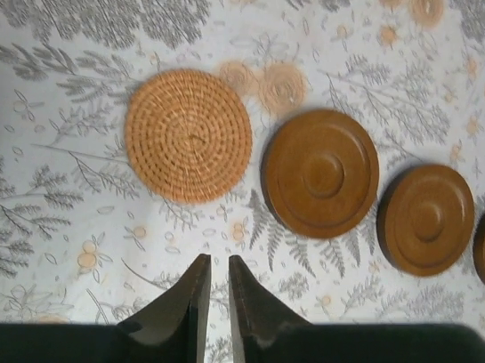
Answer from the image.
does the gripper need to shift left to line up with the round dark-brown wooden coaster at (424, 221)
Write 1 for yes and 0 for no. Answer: 0
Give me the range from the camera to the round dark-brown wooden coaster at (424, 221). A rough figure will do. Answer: 330 millimeters.
